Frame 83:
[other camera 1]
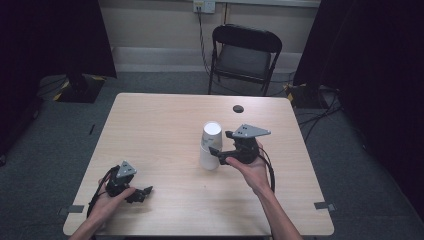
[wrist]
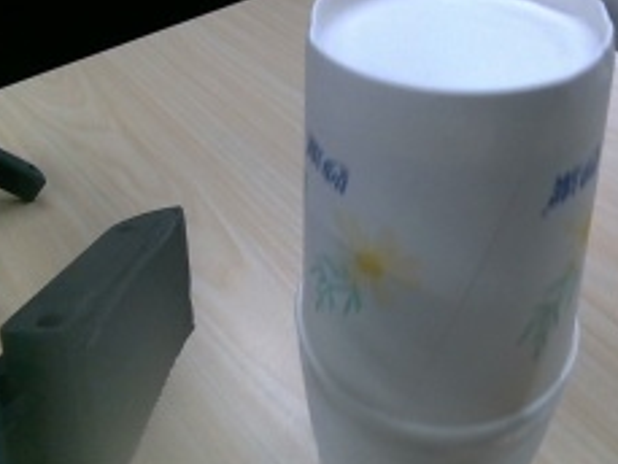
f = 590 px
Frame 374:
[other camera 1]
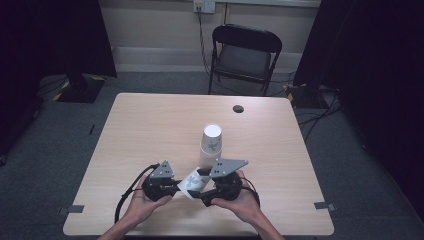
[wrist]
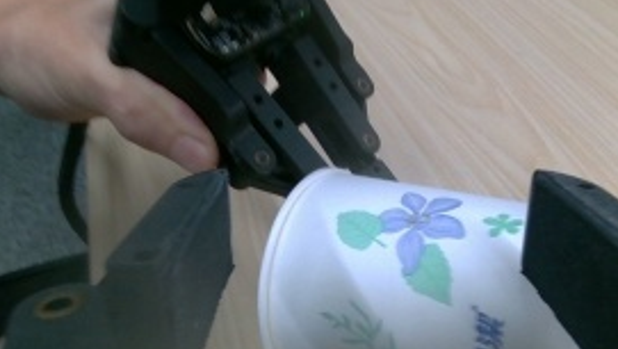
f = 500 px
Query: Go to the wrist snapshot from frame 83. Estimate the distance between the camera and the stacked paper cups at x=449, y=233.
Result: Looking through the camera, the stacked paper cups at x=449, y=233 are about 10.6 centimeters away.
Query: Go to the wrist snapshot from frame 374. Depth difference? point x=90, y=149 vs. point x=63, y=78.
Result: Compared with point x=63, y=78, point x=90, y=149 is farther from the lens by 15.6 centimeters.
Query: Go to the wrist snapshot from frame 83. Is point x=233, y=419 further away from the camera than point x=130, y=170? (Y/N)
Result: N
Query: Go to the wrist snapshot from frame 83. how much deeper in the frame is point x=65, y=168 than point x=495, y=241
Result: Point x=65, y=168 is more remote from the camera than point x=495, y=241 by 29.3 centimeters.
